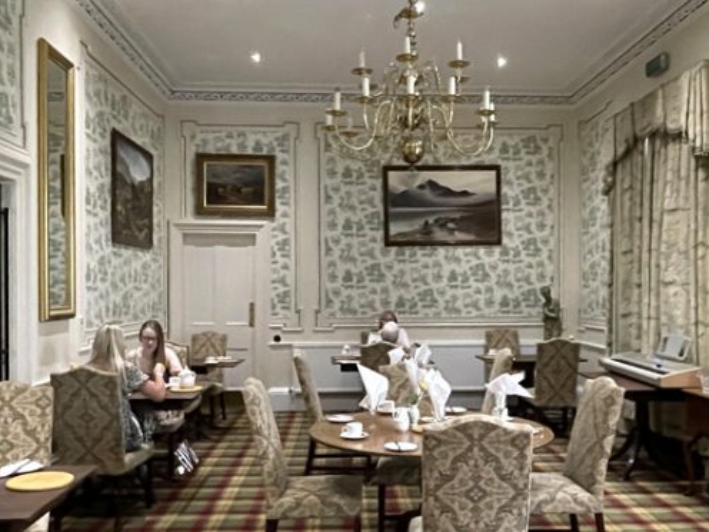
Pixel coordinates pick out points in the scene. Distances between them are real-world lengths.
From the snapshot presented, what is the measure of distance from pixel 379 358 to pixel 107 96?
3.37 m

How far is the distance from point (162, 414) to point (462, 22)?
4132 millimetres

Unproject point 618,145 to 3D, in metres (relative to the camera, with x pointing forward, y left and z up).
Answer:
(7.47, -2.61, 1.20)

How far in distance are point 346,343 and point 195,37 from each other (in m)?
3.86

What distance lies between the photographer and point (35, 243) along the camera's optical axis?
4.91 meters

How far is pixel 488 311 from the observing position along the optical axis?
914cm

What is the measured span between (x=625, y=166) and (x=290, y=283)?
3917 mm

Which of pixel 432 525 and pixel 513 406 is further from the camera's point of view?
pixel 513 406

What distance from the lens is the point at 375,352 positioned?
671 centimetres

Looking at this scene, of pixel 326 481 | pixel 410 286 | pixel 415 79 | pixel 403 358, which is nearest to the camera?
pixel 326 481

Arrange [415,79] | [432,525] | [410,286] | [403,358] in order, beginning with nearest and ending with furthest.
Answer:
[432,525], [415,79], [403,358], [410,286]

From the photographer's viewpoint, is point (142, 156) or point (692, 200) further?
point (142, 156)

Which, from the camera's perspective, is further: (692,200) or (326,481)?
(692,200)

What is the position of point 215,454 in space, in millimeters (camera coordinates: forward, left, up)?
(6615, 1240, -1668)

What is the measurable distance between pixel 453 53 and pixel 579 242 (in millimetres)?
2992

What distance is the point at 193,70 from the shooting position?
8.10 metres

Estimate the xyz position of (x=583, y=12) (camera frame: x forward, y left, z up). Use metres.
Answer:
(6.37, -1.93, 2.14)

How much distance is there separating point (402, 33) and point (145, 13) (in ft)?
7.41

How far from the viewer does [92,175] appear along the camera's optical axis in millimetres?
6212

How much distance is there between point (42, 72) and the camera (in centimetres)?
504

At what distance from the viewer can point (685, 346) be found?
5.96m

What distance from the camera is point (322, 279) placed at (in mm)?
8970
